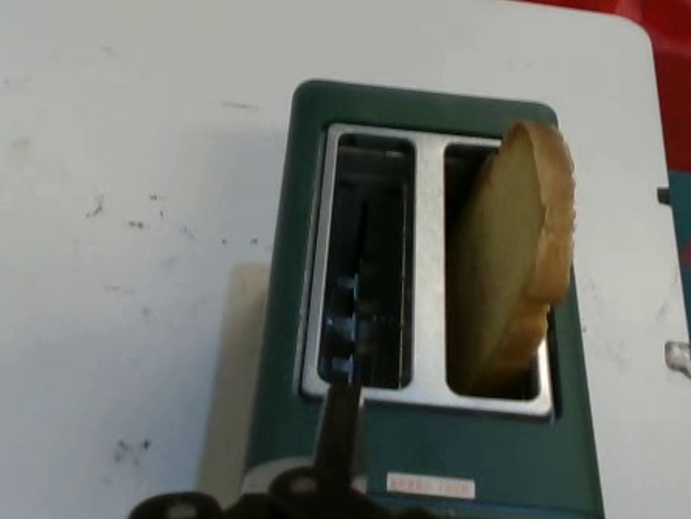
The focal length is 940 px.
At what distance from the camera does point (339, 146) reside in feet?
1.393

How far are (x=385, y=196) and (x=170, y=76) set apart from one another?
0.270 m

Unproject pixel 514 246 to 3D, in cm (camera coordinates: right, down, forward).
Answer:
(6.5, -0.5, 35.5)

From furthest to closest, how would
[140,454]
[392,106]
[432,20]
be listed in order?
[432,20] > [140,454] > [392,106]

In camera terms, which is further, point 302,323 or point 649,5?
point 649,5

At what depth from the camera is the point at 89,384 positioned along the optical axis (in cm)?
51.1

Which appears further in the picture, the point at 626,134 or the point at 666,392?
the point at 626,134

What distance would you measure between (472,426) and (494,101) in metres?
0.171

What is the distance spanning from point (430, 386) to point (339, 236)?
151mm

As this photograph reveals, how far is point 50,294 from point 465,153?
26.0cm

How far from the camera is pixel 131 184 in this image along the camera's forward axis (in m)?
0.597

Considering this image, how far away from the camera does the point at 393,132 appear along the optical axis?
0.419m

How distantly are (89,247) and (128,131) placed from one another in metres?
0.097

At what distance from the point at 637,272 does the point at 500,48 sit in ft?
0.713

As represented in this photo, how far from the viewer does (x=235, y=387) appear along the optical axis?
0.516 m

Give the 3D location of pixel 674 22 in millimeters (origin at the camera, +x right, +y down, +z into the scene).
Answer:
(307, -222, 864)

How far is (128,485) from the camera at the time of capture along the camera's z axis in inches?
18.85

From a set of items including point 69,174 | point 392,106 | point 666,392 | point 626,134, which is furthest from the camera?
point 626,134

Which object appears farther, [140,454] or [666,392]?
[666,392]

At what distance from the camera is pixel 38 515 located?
0.467m

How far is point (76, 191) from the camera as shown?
1.935 feet

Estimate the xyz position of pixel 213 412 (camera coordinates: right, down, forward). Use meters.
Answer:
(-0.070, 0.081, 0.506)

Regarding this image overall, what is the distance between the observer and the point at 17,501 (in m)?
0.470
